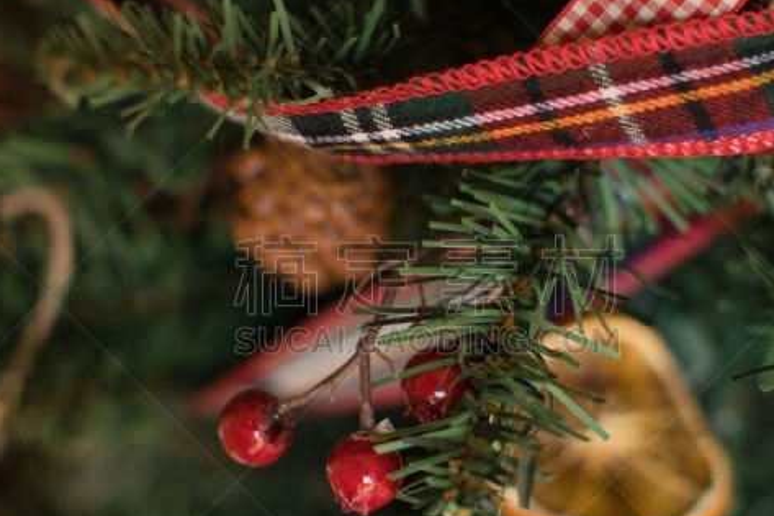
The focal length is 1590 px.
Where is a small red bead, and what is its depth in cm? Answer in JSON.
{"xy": [362, 474], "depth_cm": 34.6}
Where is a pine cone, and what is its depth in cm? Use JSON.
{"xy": [310, 213], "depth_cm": 42.6}
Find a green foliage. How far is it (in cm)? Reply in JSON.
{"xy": [213, 56], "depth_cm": 35.7}
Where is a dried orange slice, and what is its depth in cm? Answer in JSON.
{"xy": [634, 459], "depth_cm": 44.1}
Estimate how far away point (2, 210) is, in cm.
46.5
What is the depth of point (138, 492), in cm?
50.6
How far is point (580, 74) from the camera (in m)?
0.33
